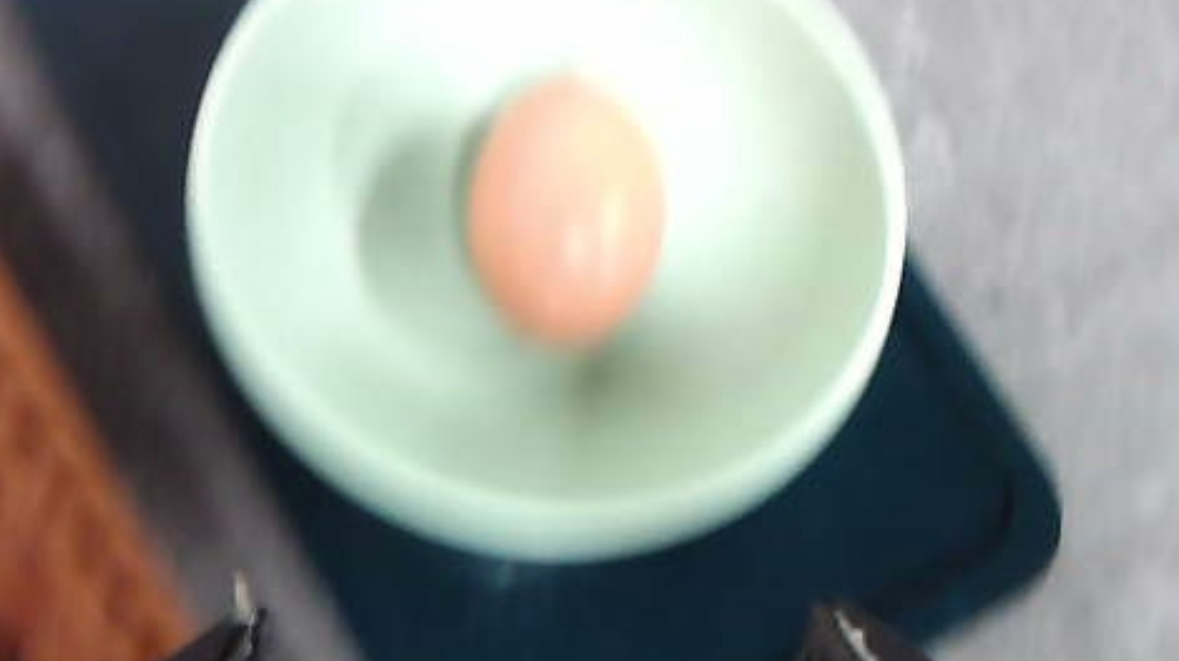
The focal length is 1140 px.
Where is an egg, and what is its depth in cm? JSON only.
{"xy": [566, 197], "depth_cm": 27.5}
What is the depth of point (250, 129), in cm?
22.6
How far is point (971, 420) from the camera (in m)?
0.283
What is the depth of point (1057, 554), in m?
0.283
